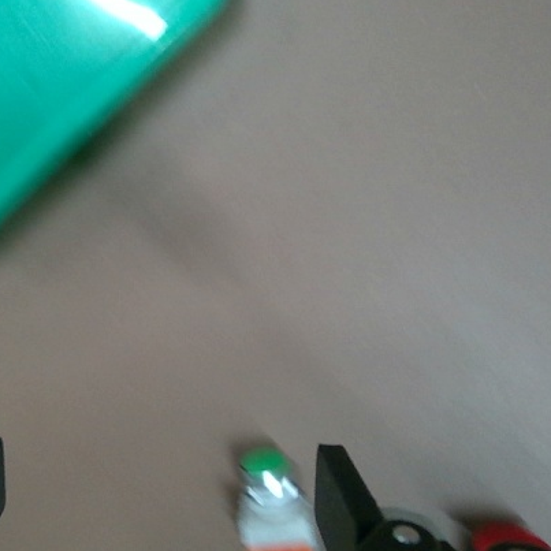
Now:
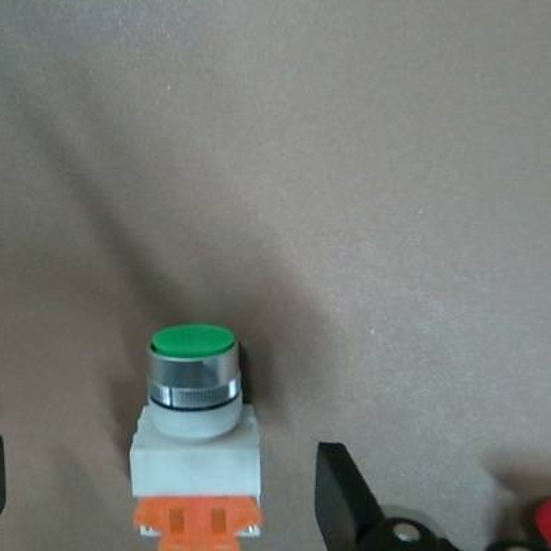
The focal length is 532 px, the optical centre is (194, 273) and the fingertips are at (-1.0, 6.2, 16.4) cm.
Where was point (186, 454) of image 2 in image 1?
[267, 521]
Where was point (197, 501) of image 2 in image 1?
[277, 544]
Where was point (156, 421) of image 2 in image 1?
[248, 504]
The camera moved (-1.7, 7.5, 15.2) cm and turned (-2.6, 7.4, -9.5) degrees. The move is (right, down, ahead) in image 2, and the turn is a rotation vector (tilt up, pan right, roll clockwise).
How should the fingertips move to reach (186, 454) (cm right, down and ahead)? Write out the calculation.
Match in image 1: (267, 521)
Lens distortion: too large to triangulate
Depth ≈ 14.4 cm
Right of the camera = (x − centre x) × depth / focal length = (186 − 194) × 14.4 / 532 = -0.2 cm
Down from the camera = (y − centre y) × depth / focal length = (454 − 273) × 14.4 / 532 = 4.9 cm
Offset = (right, down, depth) − fingertips = (-0.2, 4.9, 14.4) − (-1.0, 6.2, 16.4) = (0.8, -1.3, -2.0) cm
Between the fingers? maybe
